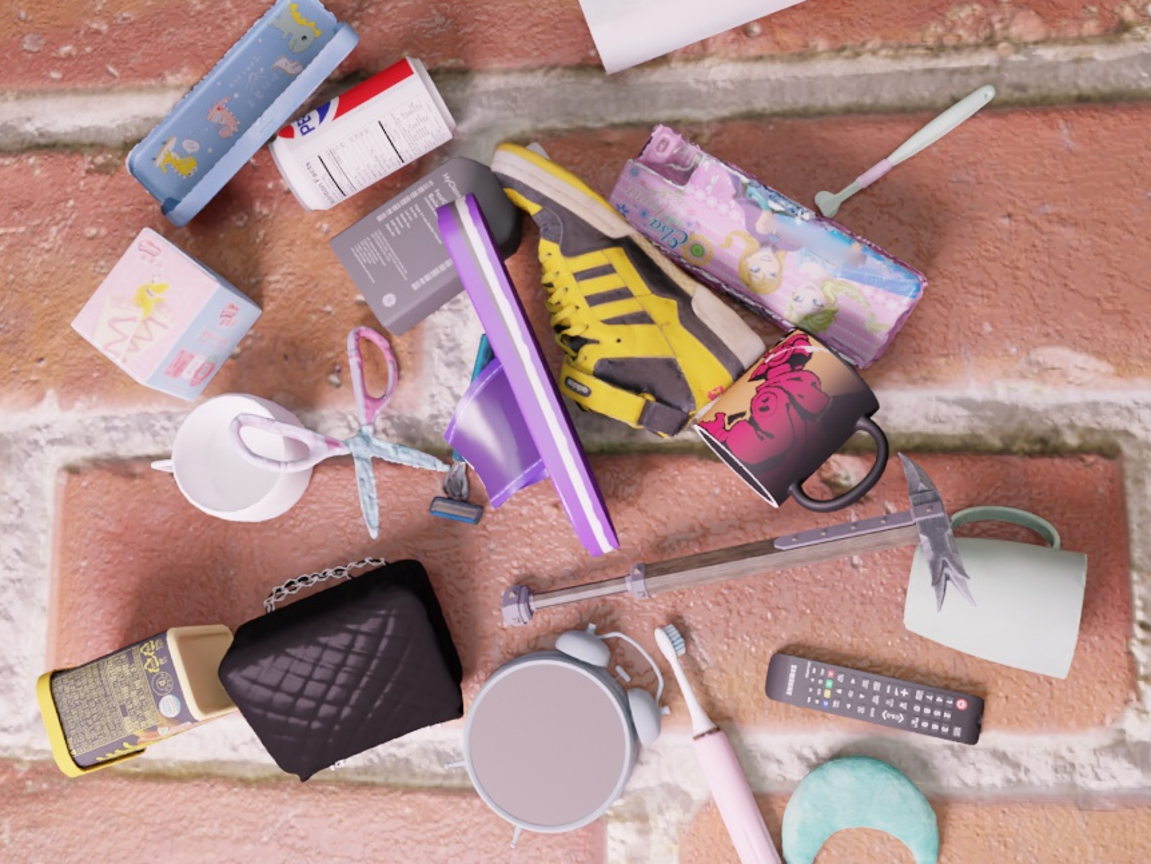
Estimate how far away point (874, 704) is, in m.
0.84
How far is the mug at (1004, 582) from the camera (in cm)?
82.3
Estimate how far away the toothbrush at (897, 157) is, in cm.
90.2
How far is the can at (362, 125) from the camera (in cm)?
94.3
